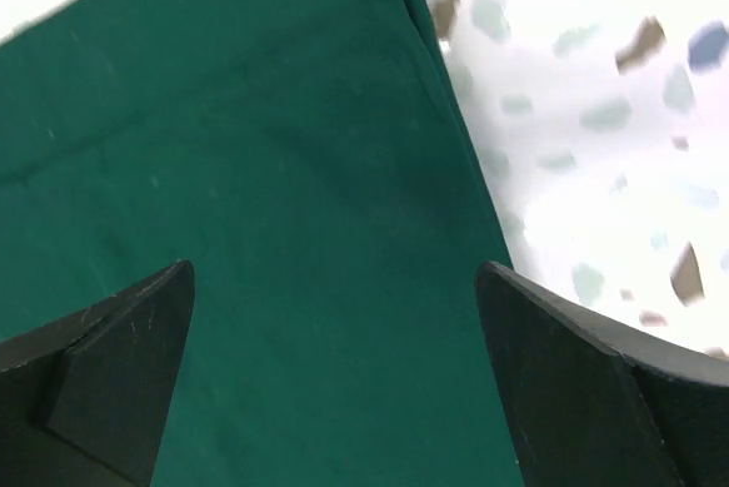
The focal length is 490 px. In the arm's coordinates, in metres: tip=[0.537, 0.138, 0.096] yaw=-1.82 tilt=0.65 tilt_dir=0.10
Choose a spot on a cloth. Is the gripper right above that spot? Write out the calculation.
Cloth: at (241, 112)
Where the gripper would land: (378, 209)
Offset right in the image ~ -0.062 m
Offset up in the image ~ 0.042 m
Image right, in the arm's axes = (cos(yaw), sin(yaw)) = (cos(-1.82), sin(-1.82)) = (-0.247, -0.969)
Image up, in the arm's axes = (-sin(yaw), cos(yaw)) = (0.969, -0.247)
Move = offset right * image right + offset up * image up = -0.062 * (-0.247, -0.969) + 0.042 * (0.969, -0.247) = (0.056, 0.050) m
Goal = tip + move = (0.537, 0.138) + (0.056, 0.050) = (0.593, 0.188) m
Distance to move = sqrt(0.056**2 + 0.050**2) = 0.075 m
Lined up (within 0.02 m)? 0.075 >= 0.02, so no
